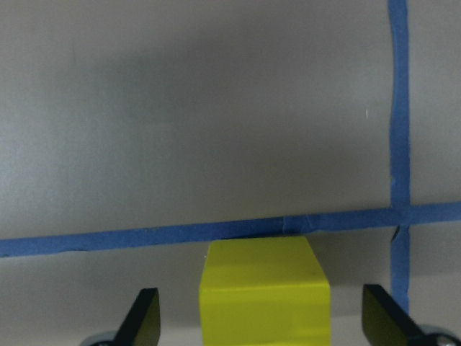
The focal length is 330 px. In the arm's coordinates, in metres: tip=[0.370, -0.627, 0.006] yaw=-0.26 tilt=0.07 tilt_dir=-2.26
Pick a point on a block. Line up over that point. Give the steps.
Block: pixel (264, 286)
Going straight down, the gripper lands at: (258, 293)
Error right in the image ≈ 0.000 m
Error up in the image ≈ 0.022 m
Image right, in the arm's axes = (cos(yaw), sin(yaw)) = (cos(-0.26), sin(-0.26)) = (0.966, -0.257)
Image up, in the arm's axes = (-sin(yaw), cos(yaw)) = (0.257, 0.966)
Move = error right · image right + error up · image up = 0.000 · (0.966, -0.257) + 0.022 · (0.257, 0.966) = (0.006, 0.021) m
New position = tip + move = (0.370, -0.627) + (0.006, 0.021) = (0.376, -0.606) m
Length of the move = √(0.006² + 0.021²) = 0.022 m
Already lined up (within 0.02 m)? 0.022 ≥ 0.02, so no
